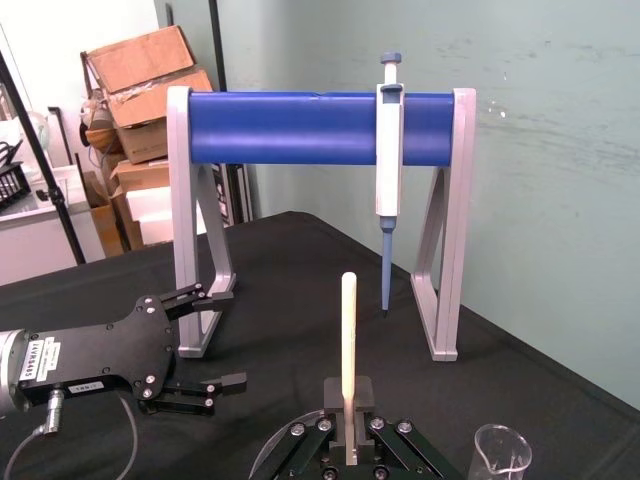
1. Give the 3D distance separating the spot at [292, 68] and the spot at [323, 304]. Tell me briefly.
approx 920 millimetres
2. depth from camera for the spot at [202, 22]
Tell me briefly.
Roughly 1694 millimetres.
3. How far away does the spot at [113, 32] sit from the point where this was shot? Tell me briefly.
That's 2087 millimetres.
4. What depth does the camera see the spot at [72, 348] at? Tell me briefly.
About 279 millimetres.
5. The spot at [332, 231]: how much farther than the spot at [323, 304]? Tell me briefly.
Just about 198 millimetres.
6. From where the camera is, is the spot at [292, 68] the more distant one compared to the spot at [587, 151]?
yes
7. How far are the spot at [332, 231] and the spot at [72, 348] from each other? Tell me briefly.
Just about 502 millimetres.
8. Can you estimate how far the spot at [587, 151] is from the spot at [113, 32]? Tell me briefly.
It comes to 2359 millimetres.
